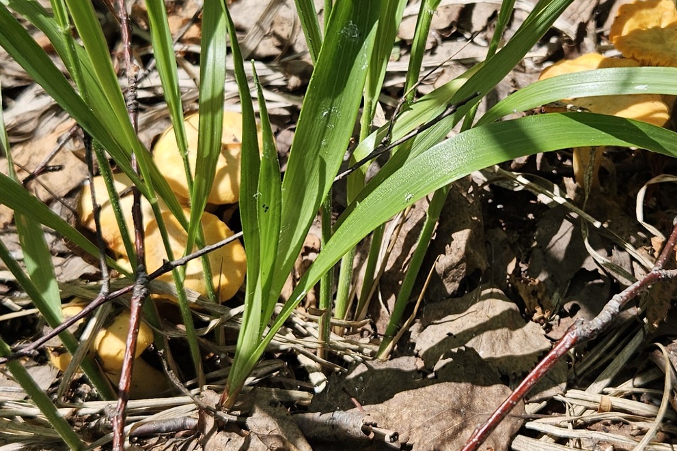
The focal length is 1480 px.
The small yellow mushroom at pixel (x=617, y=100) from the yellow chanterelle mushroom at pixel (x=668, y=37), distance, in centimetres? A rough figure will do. Around 3 cm
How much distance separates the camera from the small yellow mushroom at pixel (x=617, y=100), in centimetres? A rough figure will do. Around 40 cm
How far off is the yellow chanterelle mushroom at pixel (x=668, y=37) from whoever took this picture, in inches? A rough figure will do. Around 17 in
